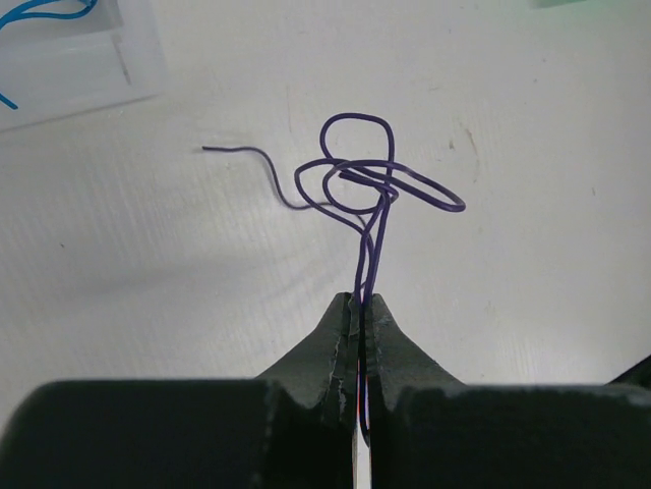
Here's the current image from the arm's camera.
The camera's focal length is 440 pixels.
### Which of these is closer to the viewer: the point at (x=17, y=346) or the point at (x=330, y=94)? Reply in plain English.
The point at (x=17, y=346), it seems.

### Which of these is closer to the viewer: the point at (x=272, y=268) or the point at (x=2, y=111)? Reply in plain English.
The point at (x=2, y=111), it seems.

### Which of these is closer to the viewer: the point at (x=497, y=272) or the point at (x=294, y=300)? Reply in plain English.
The point at (x=294, y=300), it seems.

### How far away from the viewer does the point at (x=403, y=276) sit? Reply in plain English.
Close to 26.9 cm.

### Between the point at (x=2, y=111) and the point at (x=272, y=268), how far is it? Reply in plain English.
roughly 13.2 cm

